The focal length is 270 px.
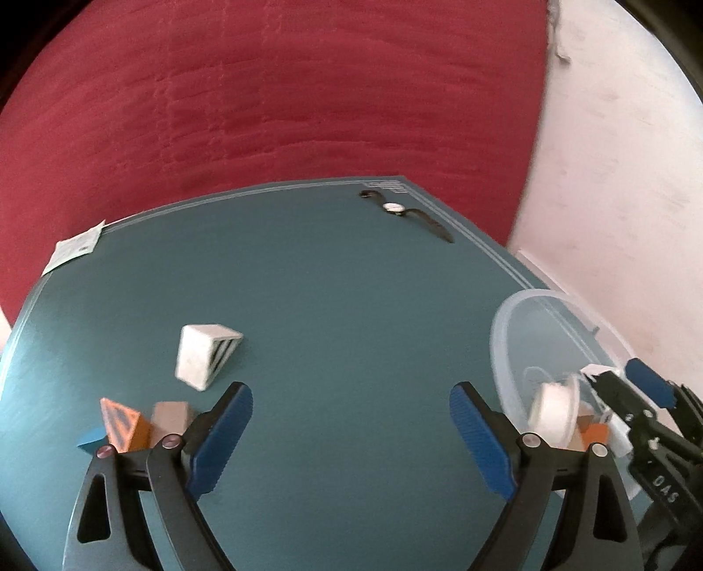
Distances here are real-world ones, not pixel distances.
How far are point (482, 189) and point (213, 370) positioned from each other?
2.497 feet

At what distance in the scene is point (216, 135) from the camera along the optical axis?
0.364 meters

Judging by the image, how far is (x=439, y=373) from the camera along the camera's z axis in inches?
7.59

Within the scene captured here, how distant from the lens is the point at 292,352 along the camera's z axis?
19.7 cm

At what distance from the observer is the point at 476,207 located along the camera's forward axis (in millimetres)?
681

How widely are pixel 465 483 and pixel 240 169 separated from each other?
0.544 metres

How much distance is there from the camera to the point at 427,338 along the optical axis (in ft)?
0.713

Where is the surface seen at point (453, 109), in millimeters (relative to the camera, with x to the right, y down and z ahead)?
(228, -453, 462)

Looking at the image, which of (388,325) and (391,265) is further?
(391,265)

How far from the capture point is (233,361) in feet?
0.606

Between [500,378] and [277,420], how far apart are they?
0.477 ft

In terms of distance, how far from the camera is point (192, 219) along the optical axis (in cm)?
34.1

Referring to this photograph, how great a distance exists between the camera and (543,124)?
550mm

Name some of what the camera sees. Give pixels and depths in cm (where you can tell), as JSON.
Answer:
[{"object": "orange block", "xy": [121, 424]}, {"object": "teal mat", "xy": [330, 286], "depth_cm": 25.5}, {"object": "wristwatch", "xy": [404, 211], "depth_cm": 37.8}, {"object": "tan block", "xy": [169, 417], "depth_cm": 13.1}, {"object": "blue block", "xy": [92, 442]}, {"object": "paper card", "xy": [75, 251]}]

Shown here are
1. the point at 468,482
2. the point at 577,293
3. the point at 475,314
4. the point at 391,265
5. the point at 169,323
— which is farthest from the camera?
the point at 577,293

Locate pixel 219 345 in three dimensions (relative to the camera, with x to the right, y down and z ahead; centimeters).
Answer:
(-9.3, 2.6, 17.3)

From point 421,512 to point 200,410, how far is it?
154 mm

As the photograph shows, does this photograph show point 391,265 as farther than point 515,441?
Yes
